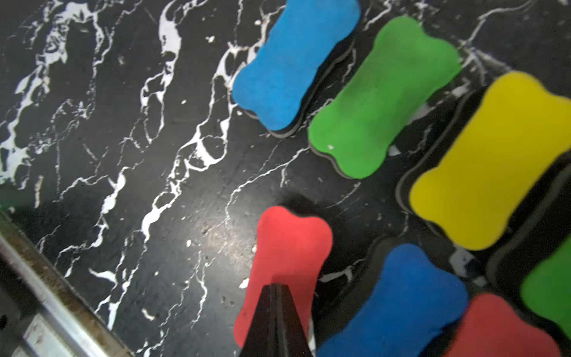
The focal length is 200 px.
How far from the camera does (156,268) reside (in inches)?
5.18

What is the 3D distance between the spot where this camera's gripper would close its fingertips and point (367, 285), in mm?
44

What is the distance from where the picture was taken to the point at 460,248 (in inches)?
4.11

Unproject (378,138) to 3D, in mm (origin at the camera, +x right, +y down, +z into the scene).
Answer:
(48, -18, 93)

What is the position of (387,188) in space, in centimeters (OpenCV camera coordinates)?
(6.1, 0.4, 11.1)

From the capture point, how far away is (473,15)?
107 millimetres

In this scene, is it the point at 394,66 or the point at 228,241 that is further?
the point at 228,241

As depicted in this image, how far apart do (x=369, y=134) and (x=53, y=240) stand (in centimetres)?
22.1

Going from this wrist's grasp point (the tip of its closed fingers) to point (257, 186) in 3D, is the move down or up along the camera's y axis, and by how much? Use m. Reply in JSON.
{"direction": "up", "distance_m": 0.047}

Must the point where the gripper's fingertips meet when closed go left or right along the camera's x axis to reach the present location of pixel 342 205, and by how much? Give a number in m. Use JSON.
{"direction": "right", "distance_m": 0.037}

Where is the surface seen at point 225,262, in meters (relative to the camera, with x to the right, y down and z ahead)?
(-0.032, 0.047, 0.124)

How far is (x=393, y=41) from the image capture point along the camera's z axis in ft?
0.310

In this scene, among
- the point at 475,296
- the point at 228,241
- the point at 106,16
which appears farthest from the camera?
the point at 106,16

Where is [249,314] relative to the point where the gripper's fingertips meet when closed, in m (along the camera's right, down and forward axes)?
(-0.015, 0.014, 0.009)

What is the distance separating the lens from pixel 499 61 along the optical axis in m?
0.105

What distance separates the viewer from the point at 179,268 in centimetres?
12.9

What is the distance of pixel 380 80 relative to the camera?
94 millimetres

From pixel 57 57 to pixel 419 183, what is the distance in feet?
0.831

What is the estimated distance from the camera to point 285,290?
0.088 m

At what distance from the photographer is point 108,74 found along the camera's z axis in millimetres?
142

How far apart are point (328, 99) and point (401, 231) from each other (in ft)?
0.264

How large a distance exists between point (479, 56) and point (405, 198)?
0.275ft

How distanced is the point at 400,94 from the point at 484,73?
2.21 inches

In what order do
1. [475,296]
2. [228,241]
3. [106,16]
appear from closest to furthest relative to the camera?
[475,296] → [228,241] → [106,16]

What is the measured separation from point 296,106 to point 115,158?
5.11 inches

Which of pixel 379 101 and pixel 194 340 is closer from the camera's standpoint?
pixel 379 101
